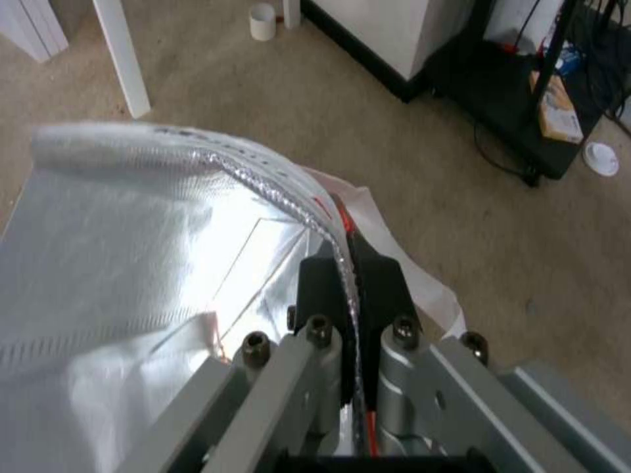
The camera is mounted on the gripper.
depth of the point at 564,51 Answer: 926 mm
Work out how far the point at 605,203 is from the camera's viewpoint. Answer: 823 mm
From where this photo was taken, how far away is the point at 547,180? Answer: 844 mm
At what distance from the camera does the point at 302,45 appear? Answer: 1027 mm
